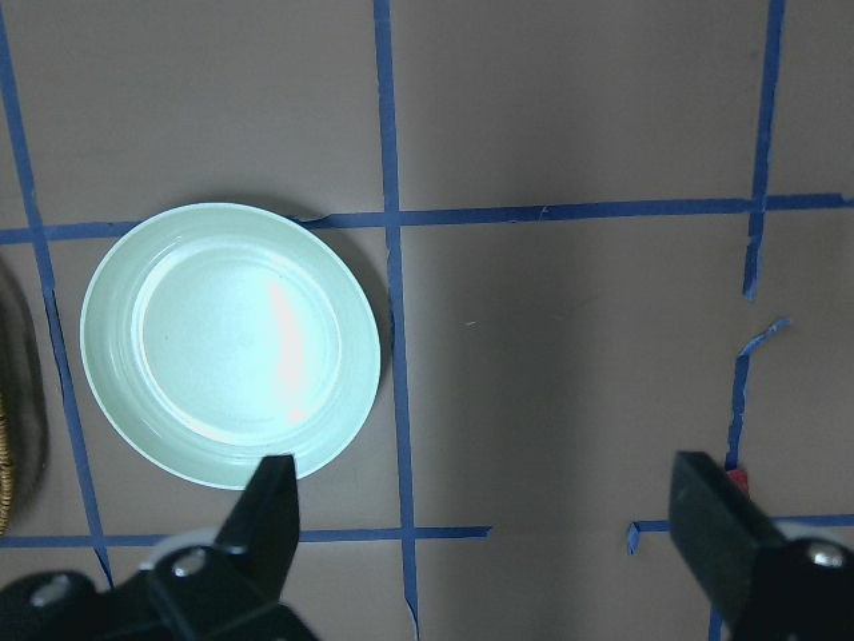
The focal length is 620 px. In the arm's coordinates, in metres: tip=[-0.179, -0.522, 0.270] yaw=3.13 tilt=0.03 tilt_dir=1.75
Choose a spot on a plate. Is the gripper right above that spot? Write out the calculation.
Plate: at (230, 343)
Going straight down, the gripper lands at: (461, 283)
Gap right in the image ≈ -0.159 m
Gap up in the image ≈ -0.040 m
Image right, in the arm's axes = (cos(yaw), sin(yaw)) = (cos(3.13), sin(3.13)) = (-1.000, 0.012)
Image up, in the arm's axes = (-sin(yaw), cos(yaw)) = (-0.012, -1.000)
Move = gap right · image right + gap up · image up = -0.159 · (-1.000, 0.012) + (-0.040) · (-0.012, -1.000) = (0.159, 0.038) m
Target = tip + move = (-0.179, -0.522) + (0.159, 0.038) = (-0.020, -0.484) m
Length of the move = √(0.159² + 0.038²) = 0.163 m
Lined up (within 0.02 m)? 0.163 ≥ 0.02, so no
